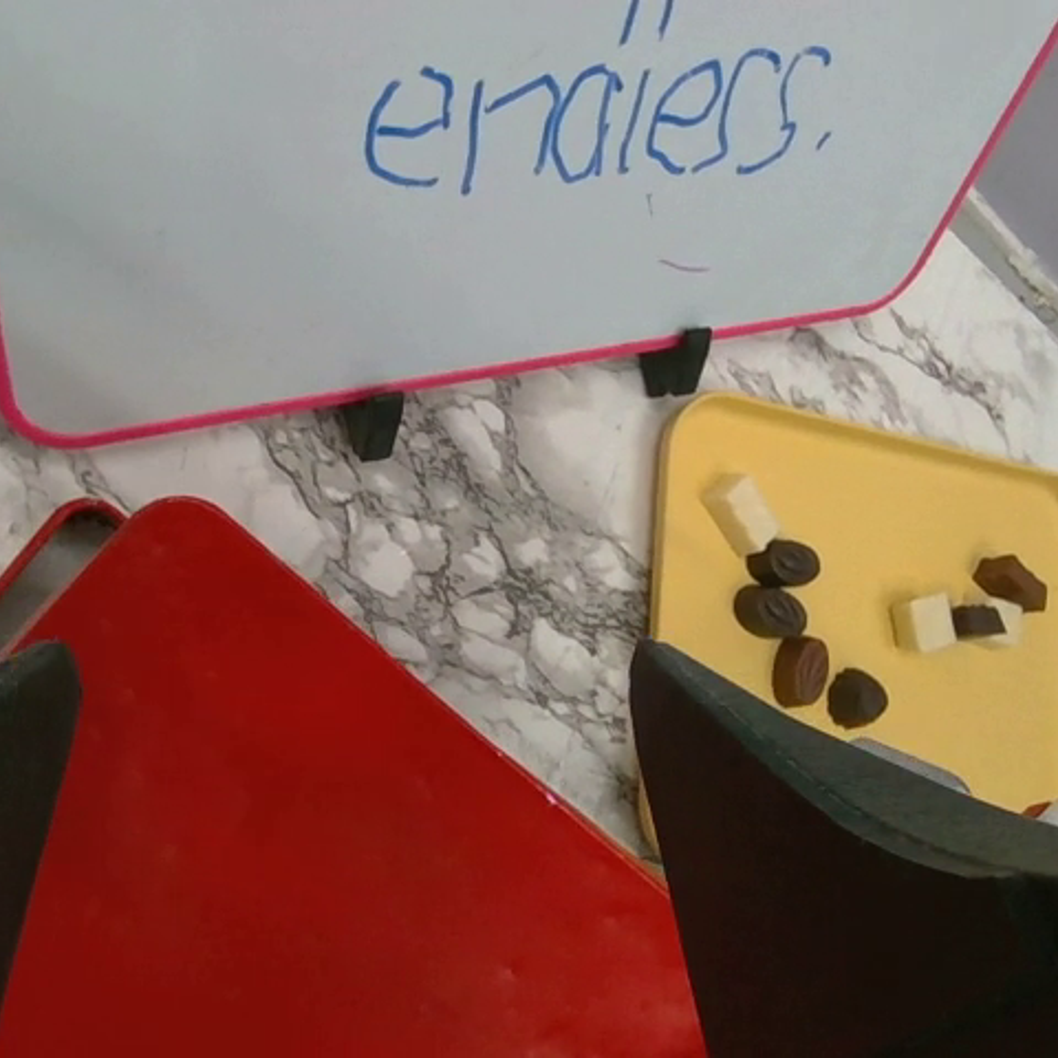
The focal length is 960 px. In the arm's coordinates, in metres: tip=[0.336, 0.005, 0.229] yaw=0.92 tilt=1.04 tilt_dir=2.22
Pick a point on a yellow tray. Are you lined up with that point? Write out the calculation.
Yellow tray: at (904, 505)
Spot straight below the gripper: (223, 657)
Gap right in the picture ~ 0.394 m
Gap up in the picture ~ 0.073 m
Picture right, in the arm's axes = (cos(yaw), sin(yaw)) = (cos(0.92), sin(0.92)) = (0.606, 0.796)
Picture up, in the arm's axes = (-sin(yaw), cos(yaw)) = (-0.796, 0.606)
Move = gap right * picture right + gap up * picture up = 0.394 * (0.606, 0.796) + 0.073 * (-0.796, 0.606) = (0.181, 0.358) m
Target = tip + move = (0.336, 0.005) + (0.181, 0.358) = (0.517, 0.363) m
Distance to move = sqrt(0.181**2 + 0.358**2) = 0.401 m
Lined up (within 0.02 m)? 0.401 >= 0.02, so no
